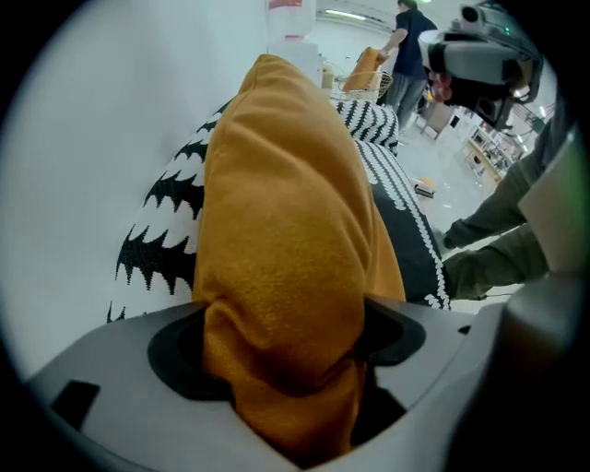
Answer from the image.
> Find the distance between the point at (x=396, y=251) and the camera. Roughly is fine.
349 mm.
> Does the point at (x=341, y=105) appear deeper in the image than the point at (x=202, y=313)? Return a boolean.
True
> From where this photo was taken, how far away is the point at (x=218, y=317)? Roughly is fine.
63 mm.
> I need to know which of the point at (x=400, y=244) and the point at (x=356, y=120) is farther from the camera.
The point at (x=356, y=120).
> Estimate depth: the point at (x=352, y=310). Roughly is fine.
62 mm.
